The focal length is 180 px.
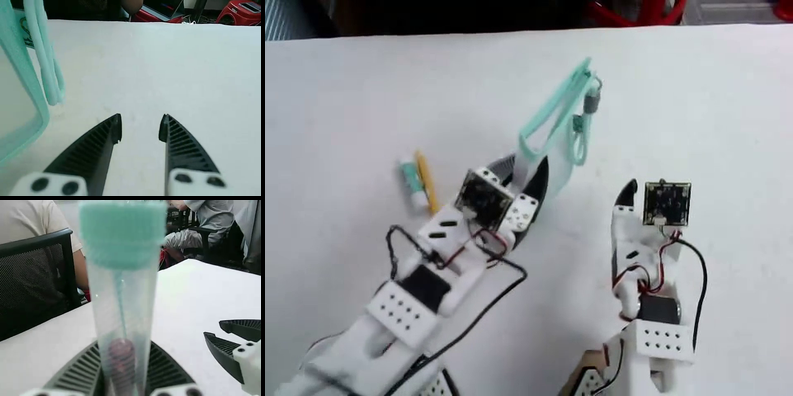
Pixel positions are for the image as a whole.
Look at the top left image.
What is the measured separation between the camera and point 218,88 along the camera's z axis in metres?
0.348

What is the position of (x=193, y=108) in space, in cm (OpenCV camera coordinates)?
(9.7, 1.7, 30.1)

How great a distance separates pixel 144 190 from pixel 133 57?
25.6cm

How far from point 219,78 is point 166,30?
20.0 cm

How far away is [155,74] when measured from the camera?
0.350 metres

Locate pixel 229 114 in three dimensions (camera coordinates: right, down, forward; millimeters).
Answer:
(155, 27, 303)

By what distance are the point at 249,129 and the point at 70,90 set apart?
285mm

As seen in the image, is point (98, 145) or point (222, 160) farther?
point (222, 160)

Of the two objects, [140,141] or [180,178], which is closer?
[180,178]

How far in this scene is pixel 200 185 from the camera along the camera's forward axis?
3.13 inches

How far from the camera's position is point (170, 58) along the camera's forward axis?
0.397 meters

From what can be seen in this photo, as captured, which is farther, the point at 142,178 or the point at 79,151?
the point at 142,178

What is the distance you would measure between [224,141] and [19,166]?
261 millimetres

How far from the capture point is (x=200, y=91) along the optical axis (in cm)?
33.3

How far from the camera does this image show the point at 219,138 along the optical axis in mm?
266

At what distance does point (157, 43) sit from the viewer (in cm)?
43.3

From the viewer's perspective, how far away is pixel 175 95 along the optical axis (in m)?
0.318
